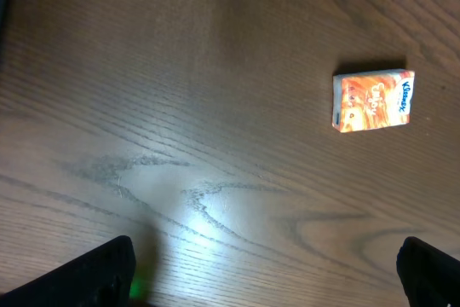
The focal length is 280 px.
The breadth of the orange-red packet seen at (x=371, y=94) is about 53 mm.
